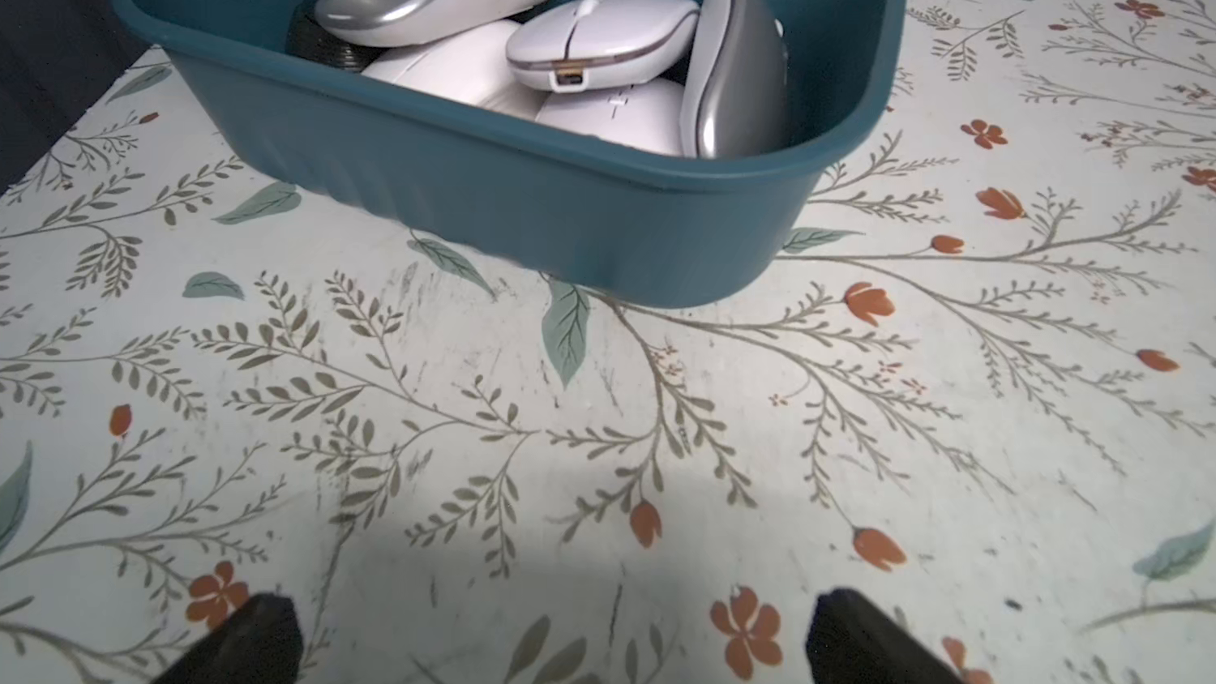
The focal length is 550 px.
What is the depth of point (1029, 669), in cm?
12.0
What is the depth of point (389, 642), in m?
0.128
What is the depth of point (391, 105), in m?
0.143
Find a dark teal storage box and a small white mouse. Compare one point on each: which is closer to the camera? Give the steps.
Dark teal storage box: at (663, 230), depth ≈ 14.1 cm
Small white mouse: at (609, 40), depth ≈ 16.7 cm
Depths: 14.1 < 16.7
Closer: dark teal storage box
